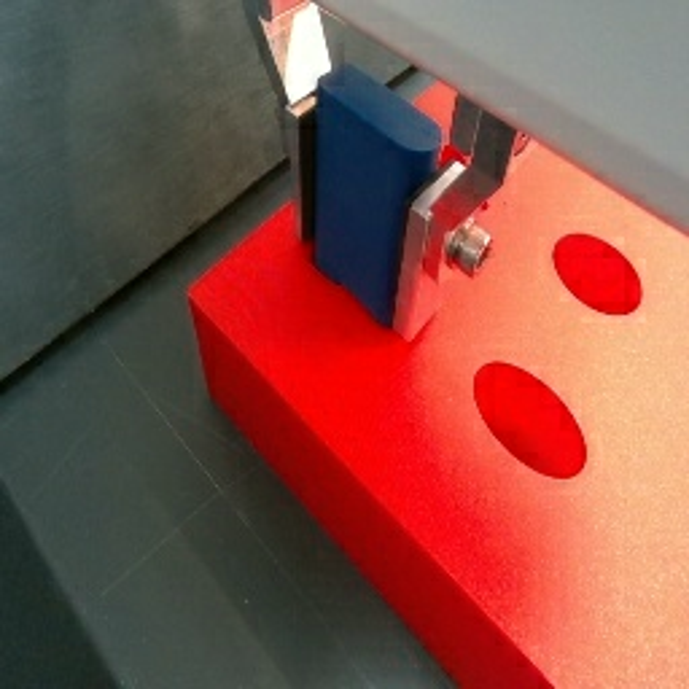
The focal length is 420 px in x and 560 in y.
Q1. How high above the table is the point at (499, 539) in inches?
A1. ~1.9 in

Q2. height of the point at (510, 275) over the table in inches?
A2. ~1.9 in

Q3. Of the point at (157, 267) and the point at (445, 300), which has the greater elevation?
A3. the point at (445, 300)

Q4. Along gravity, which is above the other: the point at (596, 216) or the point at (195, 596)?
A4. the point at (596, 216)

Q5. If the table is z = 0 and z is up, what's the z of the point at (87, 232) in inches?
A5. ~0.9 in

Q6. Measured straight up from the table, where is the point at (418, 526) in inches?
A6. ~1.9 in

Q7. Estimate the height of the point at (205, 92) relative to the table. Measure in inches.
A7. ~1.6 in

